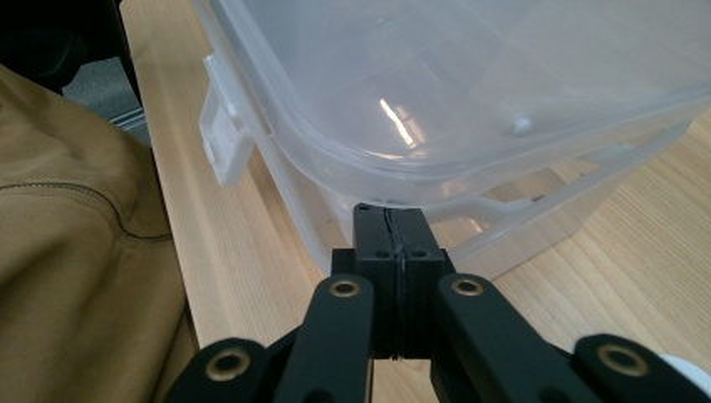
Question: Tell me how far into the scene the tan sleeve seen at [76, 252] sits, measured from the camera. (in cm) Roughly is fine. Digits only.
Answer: 23

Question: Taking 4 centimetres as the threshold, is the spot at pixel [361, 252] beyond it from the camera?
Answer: yes

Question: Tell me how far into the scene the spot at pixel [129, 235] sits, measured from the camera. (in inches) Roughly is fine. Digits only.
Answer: 12

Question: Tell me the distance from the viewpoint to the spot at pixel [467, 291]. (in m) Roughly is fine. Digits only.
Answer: 0.07

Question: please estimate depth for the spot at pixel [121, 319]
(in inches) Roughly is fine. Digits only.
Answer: 10

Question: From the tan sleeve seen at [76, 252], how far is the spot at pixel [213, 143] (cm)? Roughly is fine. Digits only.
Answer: 11

